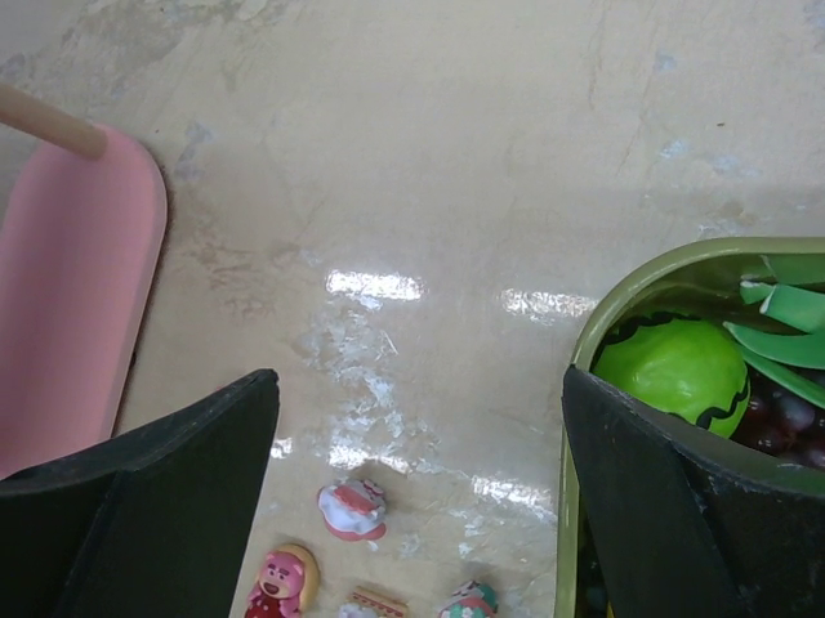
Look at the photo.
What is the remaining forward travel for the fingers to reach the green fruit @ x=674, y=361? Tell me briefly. About 6cm along the axis.
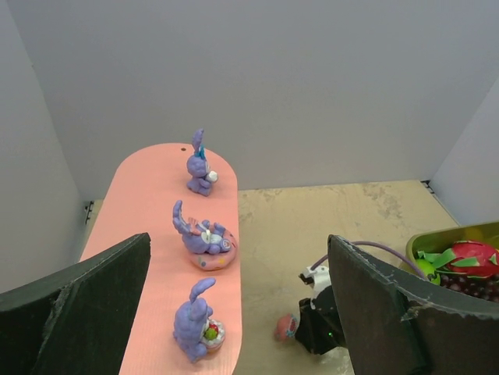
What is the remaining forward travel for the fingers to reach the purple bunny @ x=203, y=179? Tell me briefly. About 22cm along the axis.
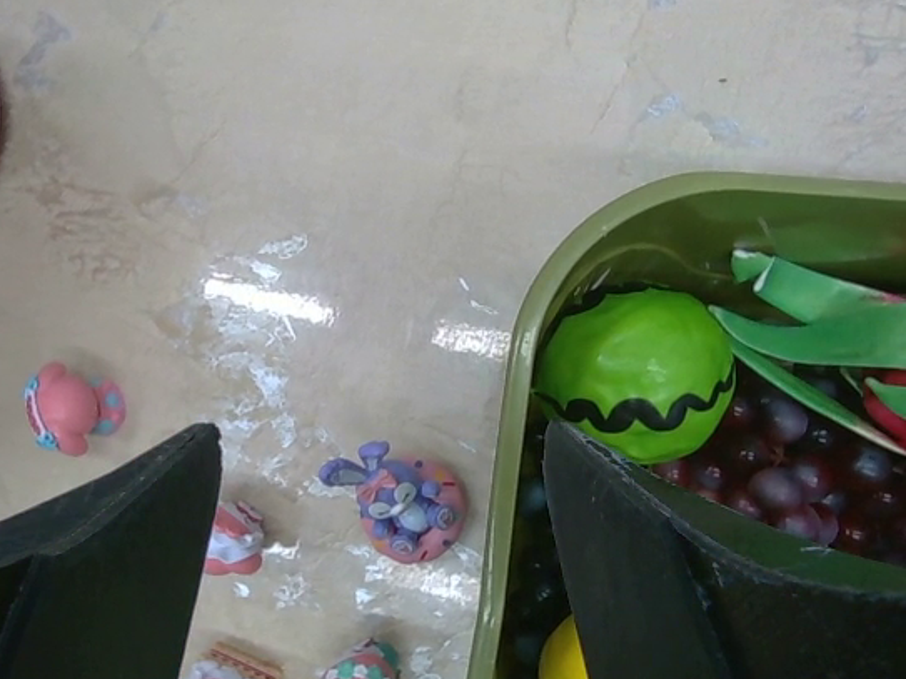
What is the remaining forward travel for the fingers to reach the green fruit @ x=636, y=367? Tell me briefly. About 8cm along the axis.
